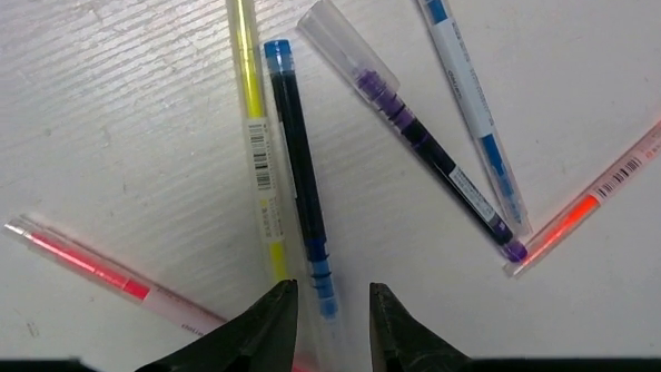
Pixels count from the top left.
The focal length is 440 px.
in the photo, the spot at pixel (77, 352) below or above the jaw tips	below
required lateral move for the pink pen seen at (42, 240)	left
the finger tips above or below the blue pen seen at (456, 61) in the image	below
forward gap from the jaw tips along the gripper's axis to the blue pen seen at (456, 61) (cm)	8.7
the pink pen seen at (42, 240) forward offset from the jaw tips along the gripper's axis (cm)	1.9
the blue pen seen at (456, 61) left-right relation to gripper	right
